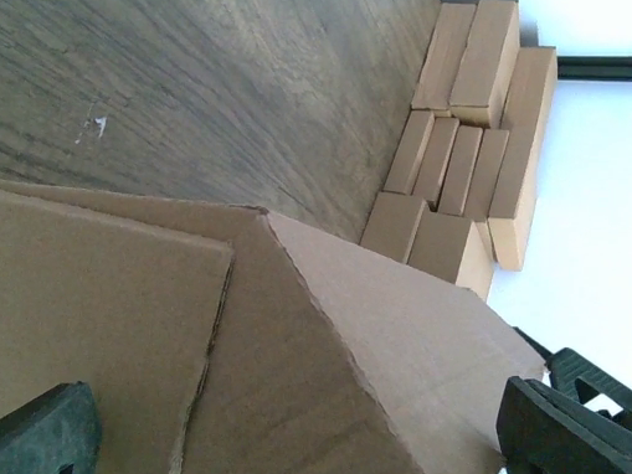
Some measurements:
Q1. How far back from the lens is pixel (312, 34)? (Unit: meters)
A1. 0.432 meters

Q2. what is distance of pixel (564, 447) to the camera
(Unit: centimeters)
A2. 7.5 centimeters

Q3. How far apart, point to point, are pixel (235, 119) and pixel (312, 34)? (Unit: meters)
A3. 0.131 meters

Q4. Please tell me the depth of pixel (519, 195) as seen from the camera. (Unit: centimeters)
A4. 61.1 centimeters

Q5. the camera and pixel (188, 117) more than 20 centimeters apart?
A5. yes

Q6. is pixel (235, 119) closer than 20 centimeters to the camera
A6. no

